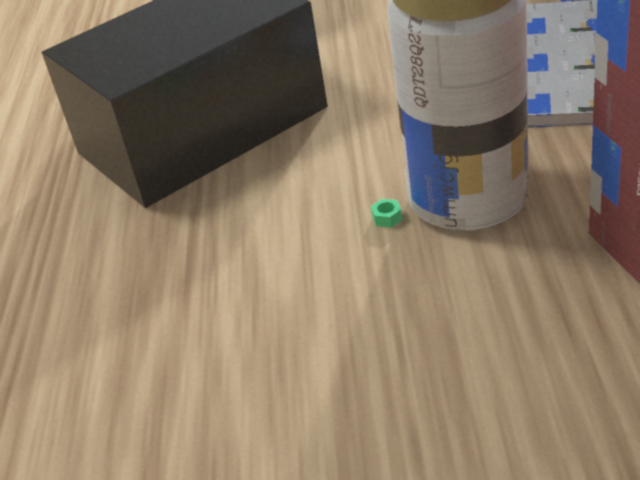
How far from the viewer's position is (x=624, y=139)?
48.2 cm

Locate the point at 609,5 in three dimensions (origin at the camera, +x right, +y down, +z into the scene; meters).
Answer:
(0.132, -0.107, 0.455)

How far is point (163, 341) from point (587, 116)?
0.300m

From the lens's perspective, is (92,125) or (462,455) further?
(92,125)

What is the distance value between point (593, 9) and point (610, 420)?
1.222ft

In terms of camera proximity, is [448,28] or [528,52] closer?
[448,28]

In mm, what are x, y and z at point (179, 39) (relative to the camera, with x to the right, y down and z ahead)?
(-88, -126, 626)

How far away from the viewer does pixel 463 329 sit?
0.512 meters

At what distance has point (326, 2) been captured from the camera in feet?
2.673

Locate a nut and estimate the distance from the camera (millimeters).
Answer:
(386, 213), 579 millimeters

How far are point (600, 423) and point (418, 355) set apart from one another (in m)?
0.095

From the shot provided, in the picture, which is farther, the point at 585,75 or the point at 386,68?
the point at 386,68

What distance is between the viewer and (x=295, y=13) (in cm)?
63.7

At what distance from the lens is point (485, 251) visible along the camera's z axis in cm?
55.5

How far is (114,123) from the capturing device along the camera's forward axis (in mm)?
594

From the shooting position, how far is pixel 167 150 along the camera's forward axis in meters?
0.621

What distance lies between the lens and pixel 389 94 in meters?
0.694

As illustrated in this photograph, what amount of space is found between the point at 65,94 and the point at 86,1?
26.8 centimetres
